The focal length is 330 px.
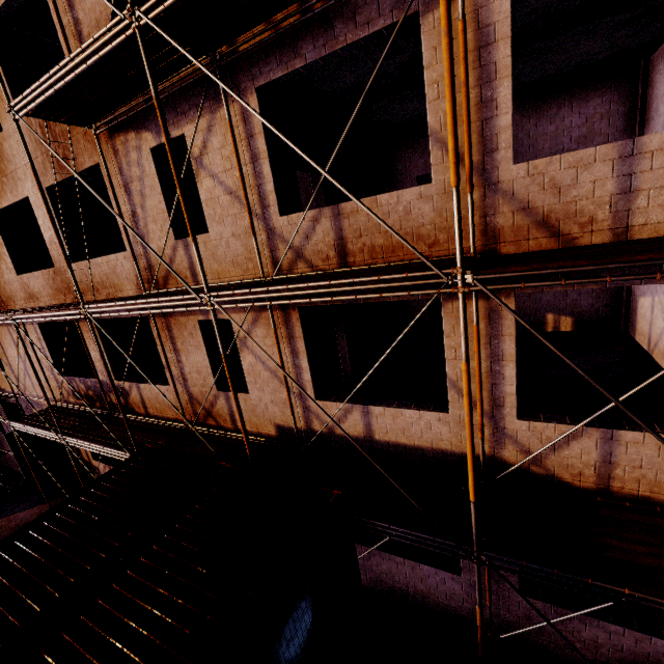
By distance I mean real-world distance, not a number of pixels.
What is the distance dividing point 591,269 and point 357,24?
15.7ft

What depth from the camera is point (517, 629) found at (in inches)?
275

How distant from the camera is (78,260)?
10.4m

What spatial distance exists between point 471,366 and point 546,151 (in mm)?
9113

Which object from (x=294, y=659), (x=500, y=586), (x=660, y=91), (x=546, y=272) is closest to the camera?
(x=546, y=272)

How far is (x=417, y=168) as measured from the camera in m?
12.4

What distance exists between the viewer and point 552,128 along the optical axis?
406 inches

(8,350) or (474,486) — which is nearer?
(474,486)

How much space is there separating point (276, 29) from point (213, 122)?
1.97 metres

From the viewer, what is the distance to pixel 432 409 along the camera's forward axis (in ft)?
21.0

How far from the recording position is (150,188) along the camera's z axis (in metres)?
7.81

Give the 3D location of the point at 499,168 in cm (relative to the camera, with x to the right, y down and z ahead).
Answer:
(236, -230, 467)

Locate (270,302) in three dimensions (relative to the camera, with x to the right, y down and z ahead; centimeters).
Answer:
(-93, -45, 502)

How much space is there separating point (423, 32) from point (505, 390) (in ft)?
17.9

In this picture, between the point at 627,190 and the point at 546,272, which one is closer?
the point at 546,272

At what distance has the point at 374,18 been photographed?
15.7 ft

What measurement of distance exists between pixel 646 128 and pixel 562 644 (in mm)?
12825

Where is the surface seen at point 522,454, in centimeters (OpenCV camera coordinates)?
(332, 214, 579)

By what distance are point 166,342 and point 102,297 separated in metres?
2.81

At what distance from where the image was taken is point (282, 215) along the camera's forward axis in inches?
259

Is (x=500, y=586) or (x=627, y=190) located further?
(x=500, y=586)

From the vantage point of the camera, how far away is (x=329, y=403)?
7.39 meters

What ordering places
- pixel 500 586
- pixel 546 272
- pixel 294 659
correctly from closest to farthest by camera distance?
pixel 546 272 → pixel 294 659 → pixel 500 586
